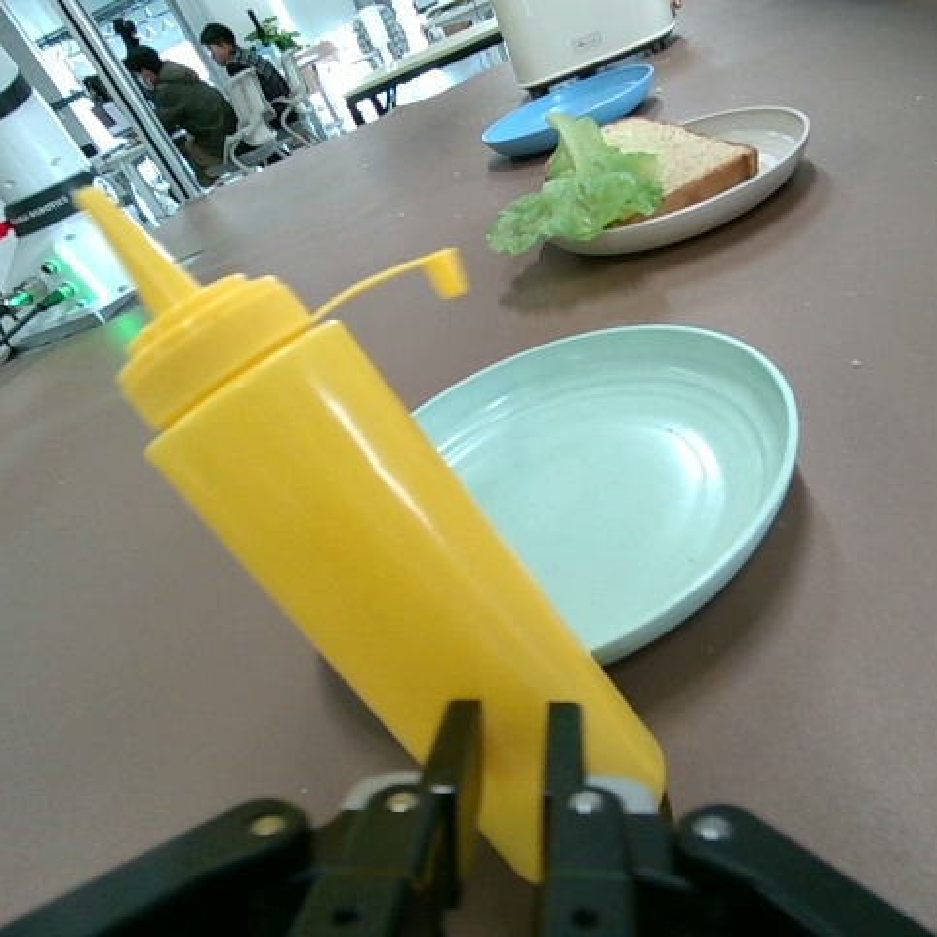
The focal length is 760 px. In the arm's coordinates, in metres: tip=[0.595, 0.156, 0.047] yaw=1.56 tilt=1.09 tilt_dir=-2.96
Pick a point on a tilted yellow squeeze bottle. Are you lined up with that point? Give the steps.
Tilted yellow squeeze bottle: pixel (356, 529)
Where the gripper would land, going straight down: (515, 746)
Error right in the picture ≈ -0.011 m
Error up in the picture ≈ 0.018 m
Picture right, in the arm's axes = (cos(yaw), sin(yaw)) = (cos(1.56), sin(1.56)) = (0.011, 1.000)
Picture up, in the arm's axes = (-sin(yaw), cos(yaw)) = (-1.000, 0.011)
Move = error right × picture right + error up × picture up = -0.011 × (0.011, 1.000) + 0.018 × (-1.000, 0.011) = (-0.018, -0.011) m
Goal = tip + move = (0.595, 0.156) + (-0.018, -0.011) = (0.577, 0.145) m
Distance to move = √((-0.018)² + (-0.011)²) = 0.021 m
Lined up (within 0.02 m)? 0.021 ≥ 0.02, so no
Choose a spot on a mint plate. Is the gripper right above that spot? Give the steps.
Mint plate: pixel (621, 469)
Where the gripper would land, going straight down: (515, 746)
Error right in the picture ≈ 0.021 m
Error up in the picture ≈ 0.147 m
Picture right, in the arm's axes = (cos(yaw), sin(yaw)) = (cos(1.56), sin(1.56)) = (0.011, 1.000)
Picture up, in the arm's axes = (-sin(yaw), cos(yaw)) = (-1.000, 0.011)
Move = error right × picture right + error up × picture up = 0.021 × (0.011, 1.000) + 0.147 × (-1.000, 0.011) = (-0.147, 0.023) m
Goal = tip + move = (0.595, 0.156) + (-0.147, 0.023) = (0.448, 0.179) m
Distance to move = √((-0.147)² + 0.023²) = 0.149 m
Lined up (within 0.02 m)? 0.149 ≥ 0.02, so no
